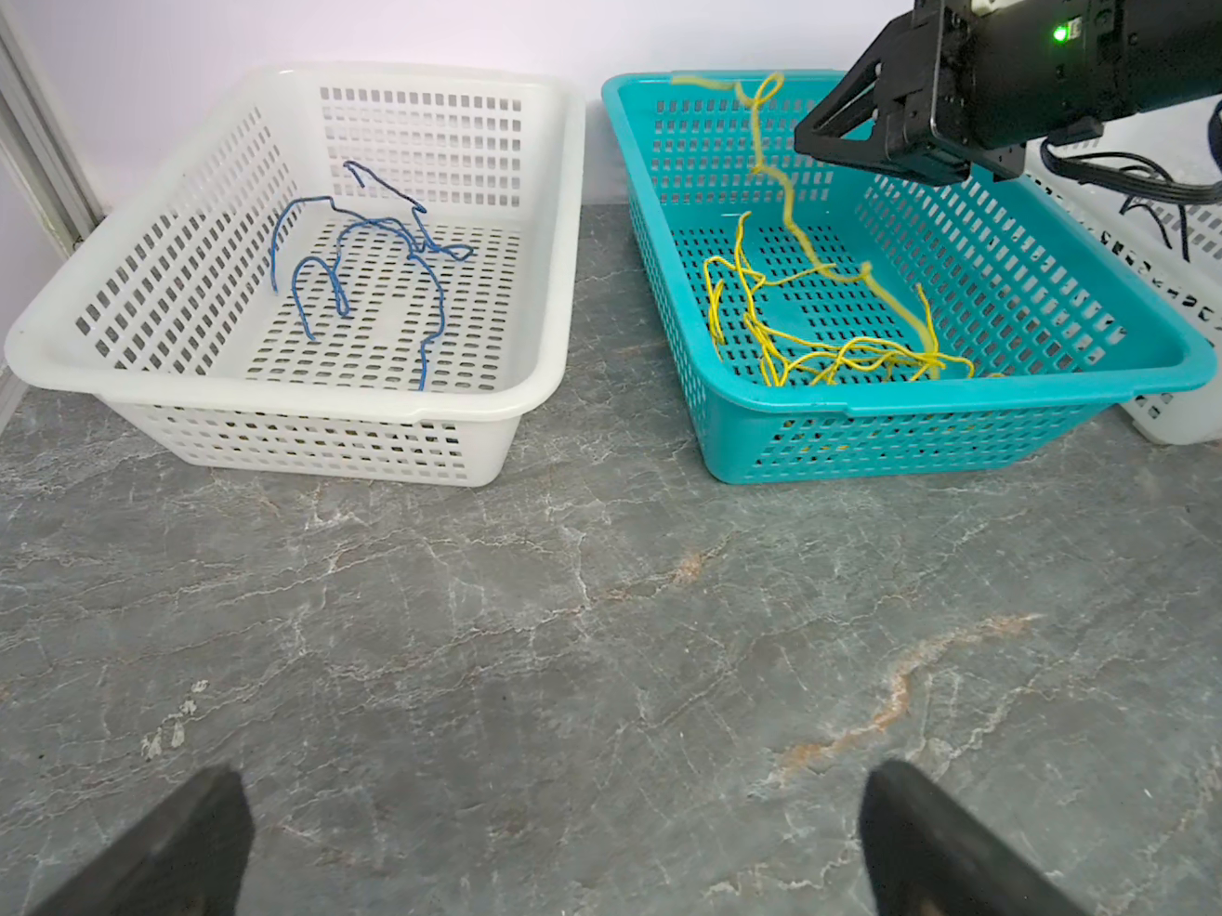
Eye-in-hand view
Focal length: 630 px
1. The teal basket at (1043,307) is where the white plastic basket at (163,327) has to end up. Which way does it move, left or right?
Right.
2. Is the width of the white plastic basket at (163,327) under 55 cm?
Yes.
